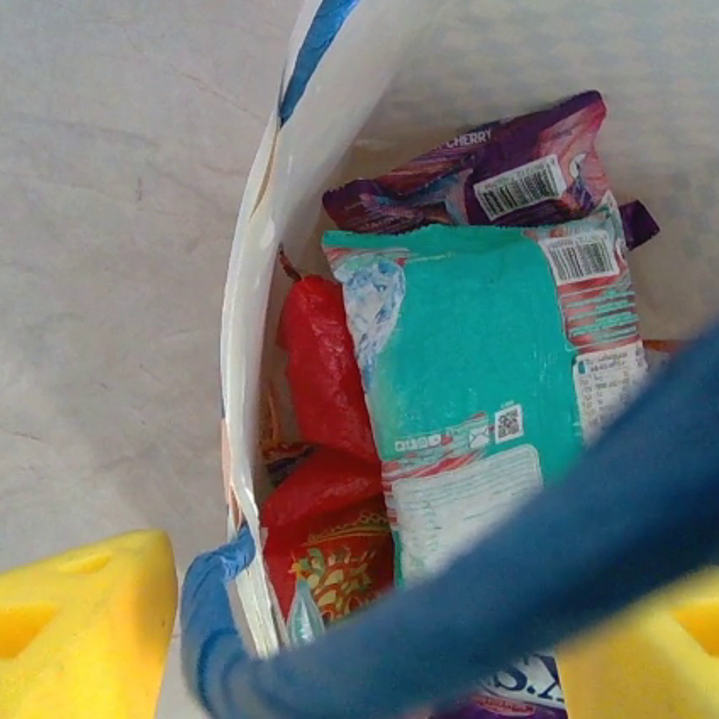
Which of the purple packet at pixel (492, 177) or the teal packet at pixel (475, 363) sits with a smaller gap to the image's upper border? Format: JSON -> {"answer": "the purple packet"}
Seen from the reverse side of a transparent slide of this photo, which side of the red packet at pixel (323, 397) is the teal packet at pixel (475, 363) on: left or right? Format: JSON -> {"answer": "left"}
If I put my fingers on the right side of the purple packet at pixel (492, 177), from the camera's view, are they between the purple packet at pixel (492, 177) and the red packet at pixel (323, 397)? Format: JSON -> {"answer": "no"}
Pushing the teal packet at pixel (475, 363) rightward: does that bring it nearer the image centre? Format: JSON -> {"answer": "no"}
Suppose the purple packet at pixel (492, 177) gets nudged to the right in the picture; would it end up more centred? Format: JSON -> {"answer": "no"}
